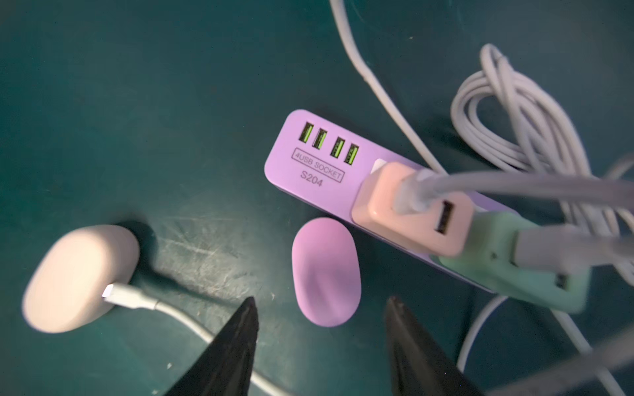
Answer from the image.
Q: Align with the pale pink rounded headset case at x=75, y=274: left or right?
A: Left
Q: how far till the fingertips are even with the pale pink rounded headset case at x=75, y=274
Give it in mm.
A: Around 30 millimetres
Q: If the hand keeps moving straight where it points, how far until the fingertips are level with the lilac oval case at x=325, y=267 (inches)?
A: Around 1.4 inches
